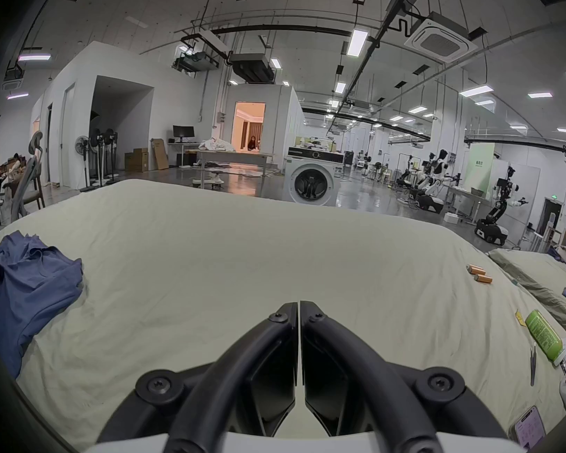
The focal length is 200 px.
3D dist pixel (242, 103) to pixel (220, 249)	766 cm
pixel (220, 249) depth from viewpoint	48 cm
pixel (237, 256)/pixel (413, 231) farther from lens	pixel (413, 231)
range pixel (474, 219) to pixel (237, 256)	565 cm
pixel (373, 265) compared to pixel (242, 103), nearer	pixel (373, 265)
